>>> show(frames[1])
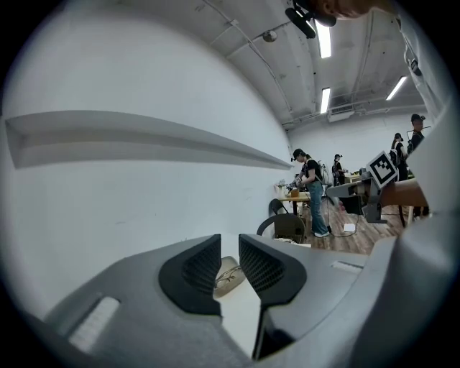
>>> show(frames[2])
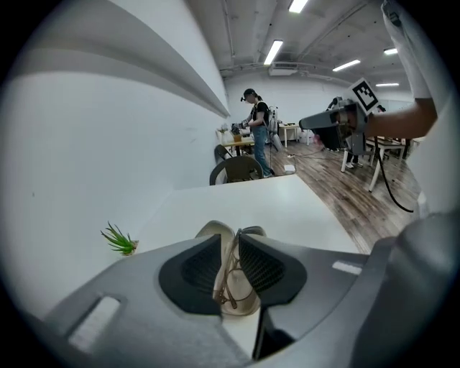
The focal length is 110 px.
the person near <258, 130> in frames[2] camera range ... 1622 mm
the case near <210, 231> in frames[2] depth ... 232 mm
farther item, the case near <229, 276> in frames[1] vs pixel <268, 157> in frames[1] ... pixel <268, 157> in frames[1]
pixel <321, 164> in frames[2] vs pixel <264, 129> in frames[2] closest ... pixel <264, 129> in frames[2]
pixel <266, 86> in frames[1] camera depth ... 1879 mm
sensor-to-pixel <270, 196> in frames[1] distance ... 1760 mm
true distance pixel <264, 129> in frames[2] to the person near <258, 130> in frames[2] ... 95 mm
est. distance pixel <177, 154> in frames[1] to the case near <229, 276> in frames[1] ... 692 mm
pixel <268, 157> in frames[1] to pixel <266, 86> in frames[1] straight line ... 1725 mm
